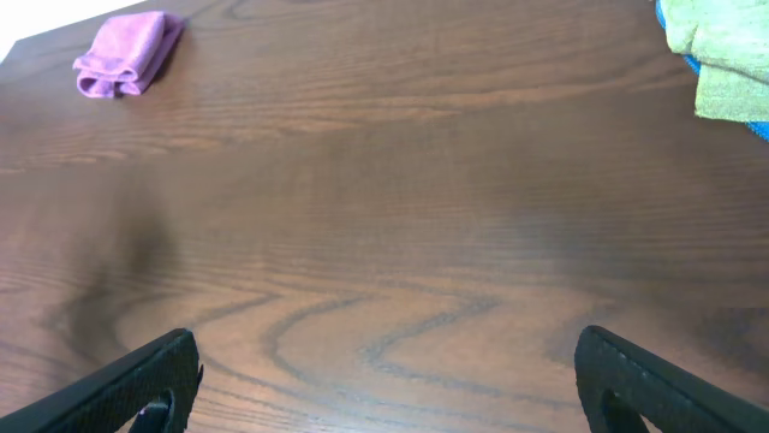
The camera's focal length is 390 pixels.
How much should the claw move across and up or down to aim at the green cloth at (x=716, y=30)?
0.241 m to the right and 0.076 m up

Along the approach vector, what's the offset from the TCP to the green cloth?
0.240 m

